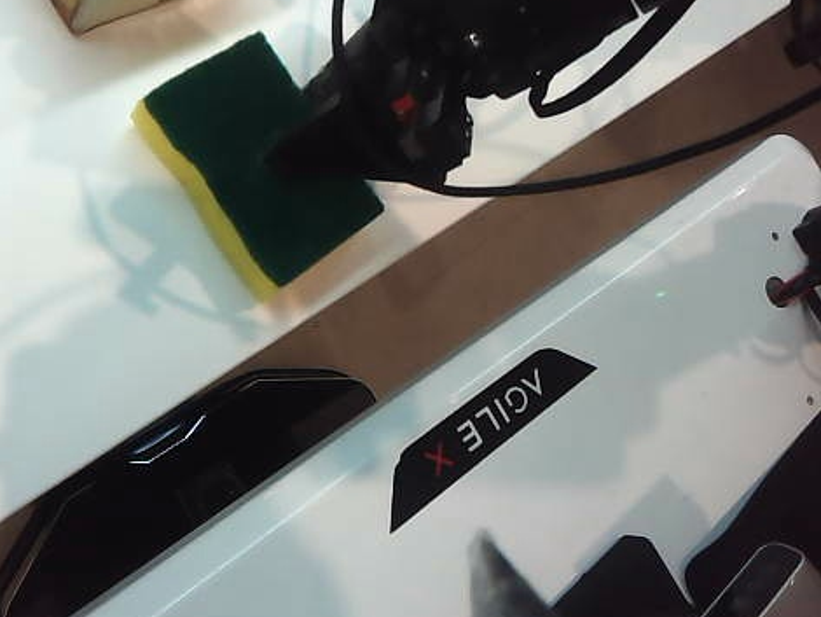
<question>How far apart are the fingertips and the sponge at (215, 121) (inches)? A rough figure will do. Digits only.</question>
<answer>11</answer>
